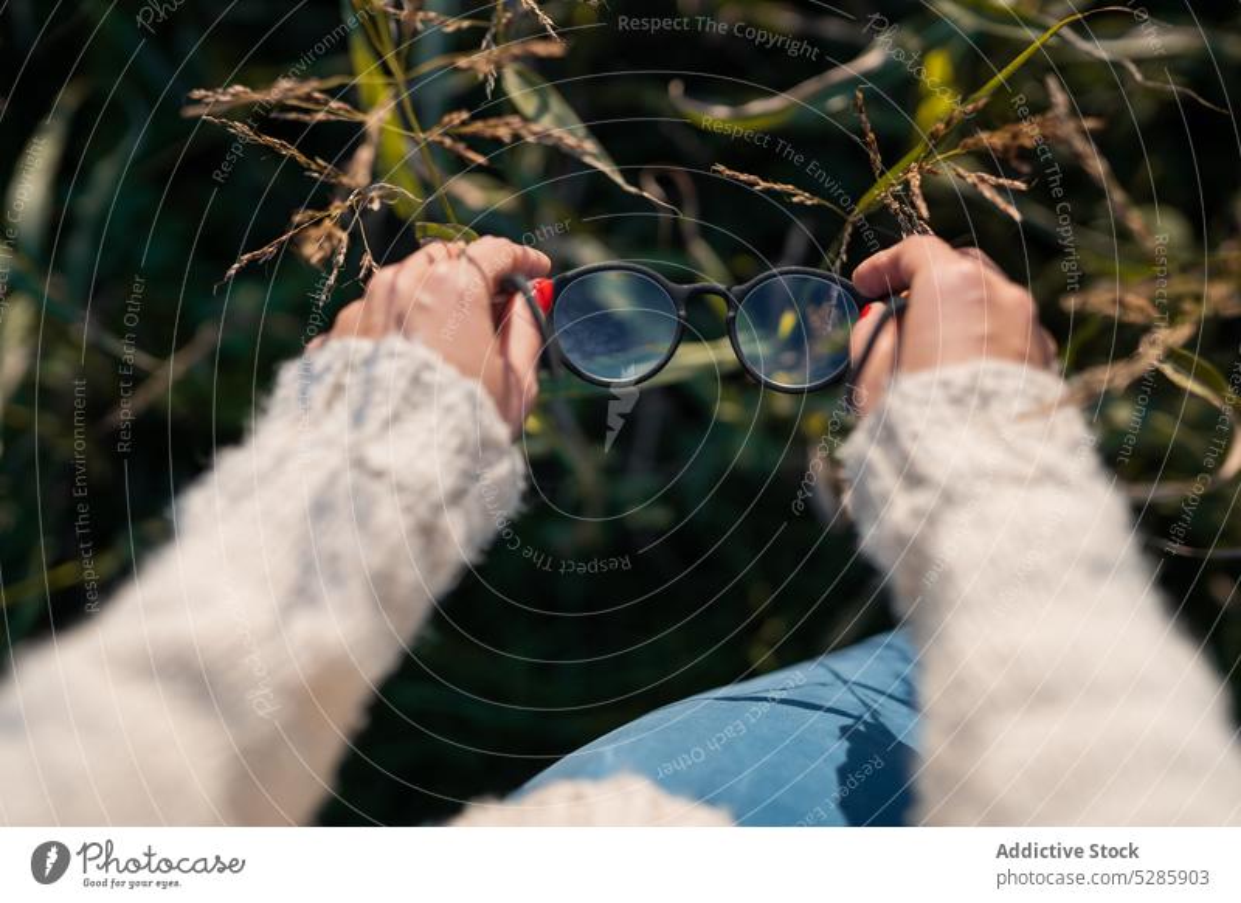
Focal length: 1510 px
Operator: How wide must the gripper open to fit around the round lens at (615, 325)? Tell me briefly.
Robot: My estimate is 5.0 cm.
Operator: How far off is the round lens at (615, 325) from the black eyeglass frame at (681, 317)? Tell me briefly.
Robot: Around 2.7 cm, point to point.
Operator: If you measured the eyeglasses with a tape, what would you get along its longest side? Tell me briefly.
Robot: It measures roughly 14.6 cm.
